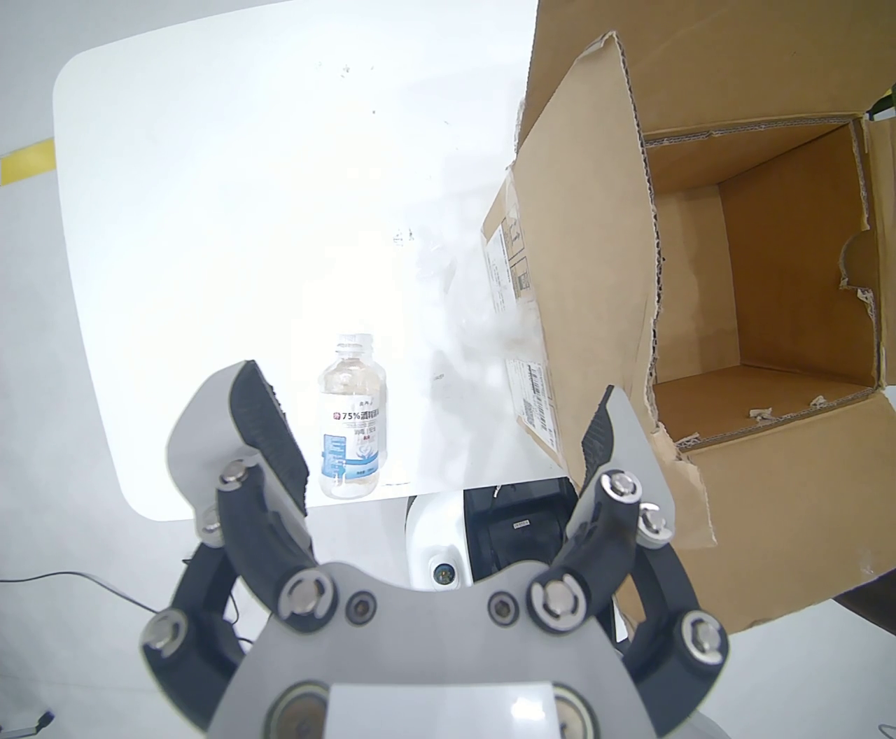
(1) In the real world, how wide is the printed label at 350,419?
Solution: 5.7 cm
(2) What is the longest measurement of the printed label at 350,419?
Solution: Somewhere around 8.9 cm.
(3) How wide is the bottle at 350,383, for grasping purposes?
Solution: About 6.0 cm, judging by the image.
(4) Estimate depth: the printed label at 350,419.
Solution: The depth is 34.8 cm.
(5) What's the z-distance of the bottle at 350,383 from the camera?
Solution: About 35.0 cm from the camera.
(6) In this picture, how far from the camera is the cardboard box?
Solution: I'd say 34.1 cm.
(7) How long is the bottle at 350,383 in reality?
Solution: Best guess, 17.6 cm.
